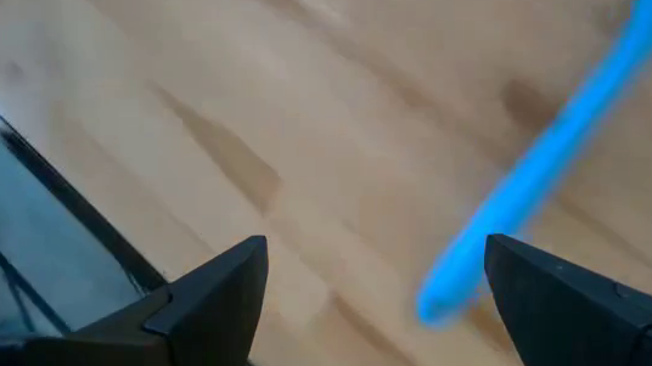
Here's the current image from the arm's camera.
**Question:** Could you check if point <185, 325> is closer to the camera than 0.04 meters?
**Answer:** No.

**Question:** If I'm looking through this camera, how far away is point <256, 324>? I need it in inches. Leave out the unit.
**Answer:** 3.8

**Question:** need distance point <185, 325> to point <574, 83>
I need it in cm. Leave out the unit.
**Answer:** 19.7

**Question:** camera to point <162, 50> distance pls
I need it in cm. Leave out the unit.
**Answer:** 27.7

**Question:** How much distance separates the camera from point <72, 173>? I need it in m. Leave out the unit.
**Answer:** 0.340

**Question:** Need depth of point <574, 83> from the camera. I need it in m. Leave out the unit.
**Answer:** 0.181

